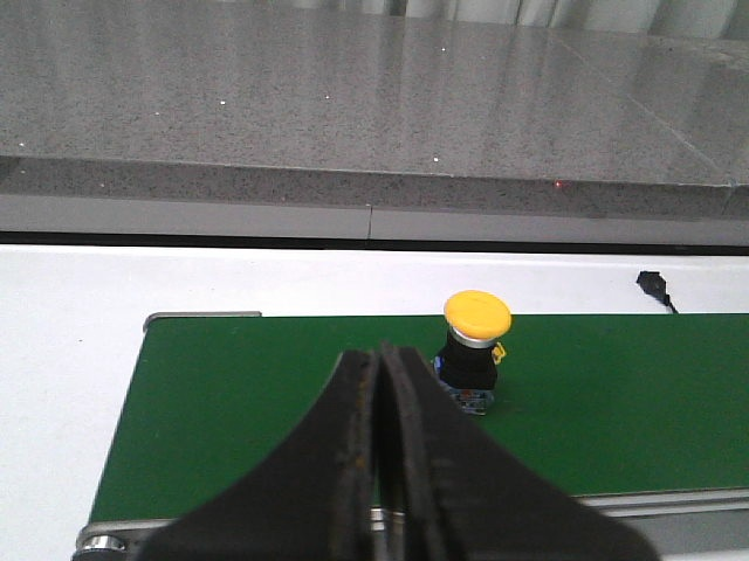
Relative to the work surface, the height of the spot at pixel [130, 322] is 0.0 centimetres.
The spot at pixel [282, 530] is 29.5 centimetres above the work surface.
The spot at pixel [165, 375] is 6.7 centimetres above the work surface.
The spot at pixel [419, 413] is 28.1 centimetres above the work surface.
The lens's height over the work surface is 35.1 centimetres.
